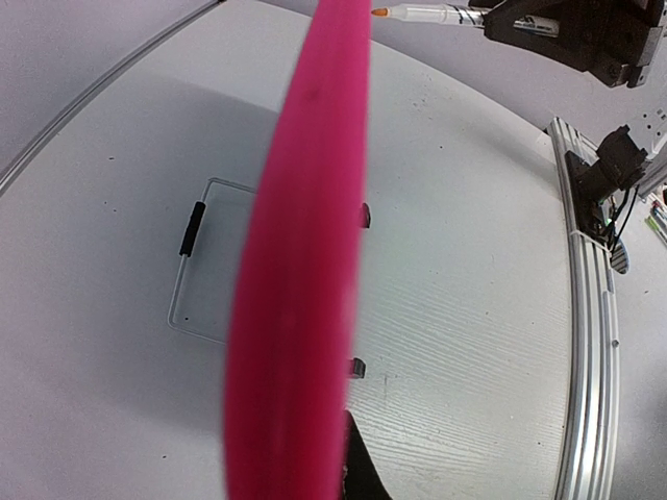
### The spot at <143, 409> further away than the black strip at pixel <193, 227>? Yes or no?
No.

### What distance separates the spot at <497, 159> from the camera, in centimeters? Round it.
Approx. 50 cm.

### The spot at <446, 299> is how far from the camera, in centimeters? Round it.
Approx. 36 cm.

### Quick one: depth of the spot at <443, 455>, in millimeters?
Approx. 275 mm.

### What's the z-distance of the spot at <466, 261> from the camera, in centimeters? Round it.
Approx. 39 cm.

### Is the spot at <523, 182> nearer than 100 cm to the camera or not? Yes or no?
Yes.

